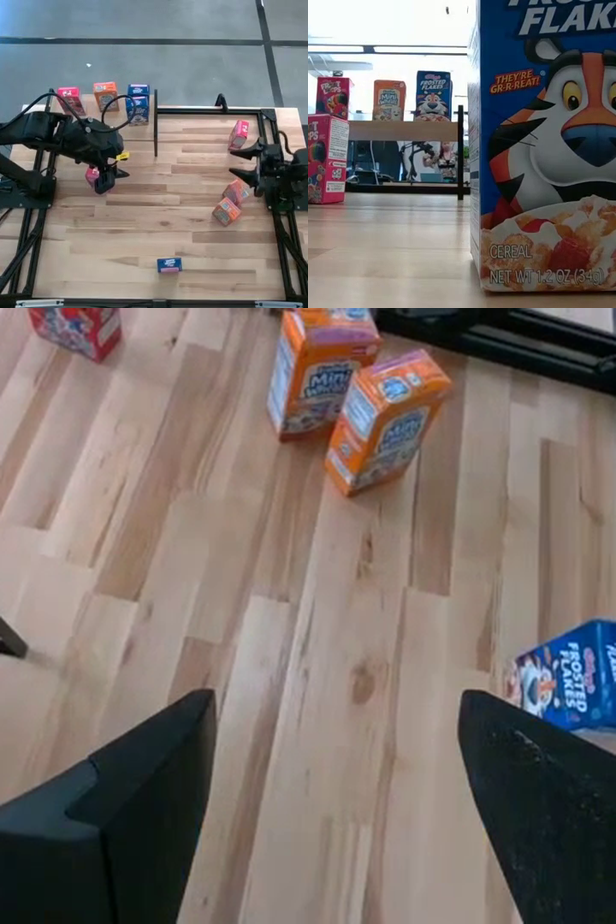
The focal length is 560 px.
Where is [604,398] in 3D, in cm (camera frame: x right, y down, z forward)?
(34.5, -25.4, 65.1)

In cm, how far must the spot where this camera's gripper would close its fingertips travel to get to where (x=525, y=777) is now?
3.7

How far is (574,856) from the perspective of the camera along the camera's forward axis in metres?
0.071

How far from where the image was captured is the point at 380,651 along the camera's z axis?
19.03 inches

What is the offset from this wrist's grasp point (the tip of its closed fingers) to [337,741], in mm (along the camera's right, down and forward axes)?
(17, 82, 339)

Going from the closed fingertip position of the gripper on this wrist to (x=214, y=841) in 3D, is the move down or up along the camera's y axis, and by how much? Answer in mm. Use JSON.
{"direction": "down", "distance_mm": 146}

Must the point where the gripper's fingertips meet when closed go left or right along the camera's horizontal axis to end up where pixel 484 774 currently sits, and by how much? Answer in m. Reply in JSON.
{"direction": "right", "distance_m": 0.023}

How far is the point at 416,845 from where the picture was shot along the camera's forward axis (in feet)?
1.412

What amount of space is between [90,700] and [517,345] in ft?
1.934

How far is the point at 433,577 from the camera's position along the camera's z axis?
1.705 feet

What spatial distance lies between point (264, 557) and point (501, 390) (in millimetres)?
350

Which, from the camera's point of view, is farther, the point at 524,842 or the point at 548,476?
the point at 548,476

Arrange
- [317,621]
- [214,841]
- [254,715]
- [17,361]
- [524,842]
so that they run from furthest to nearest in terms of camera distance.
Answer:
[17,361] → [317,621] → [254,715] → [214,841] → [524,842]

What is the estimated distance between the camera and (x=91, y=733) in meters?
0.415

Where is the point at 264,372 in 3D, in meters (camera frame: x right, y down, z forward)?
(-0.045, -0.251, 0.571)

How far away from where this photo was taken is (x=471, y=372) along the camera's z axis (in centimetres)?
62.6

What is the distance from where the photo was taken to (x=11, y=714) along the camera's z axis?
0.409 meters

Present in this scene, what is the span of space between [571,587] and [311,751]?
304mm

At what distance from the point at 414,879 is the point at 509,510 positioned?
360 mm

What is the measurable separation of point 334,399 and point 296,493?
0.090 m

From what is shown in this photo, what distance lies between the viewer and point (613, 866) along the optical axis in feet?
0.210

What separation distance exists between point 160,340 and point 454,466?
0.327m

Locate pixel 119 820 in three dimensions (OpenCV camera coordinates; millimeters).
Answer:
(-21, 23, 61)

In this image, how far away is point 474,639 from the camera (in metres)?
0.504

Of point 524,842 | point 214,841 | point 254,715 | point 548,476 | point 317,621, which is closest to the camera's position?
point 524,842

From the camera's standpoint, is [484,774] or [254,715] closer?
[484,774]

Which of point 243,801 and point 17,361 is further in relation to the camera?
point 17,361
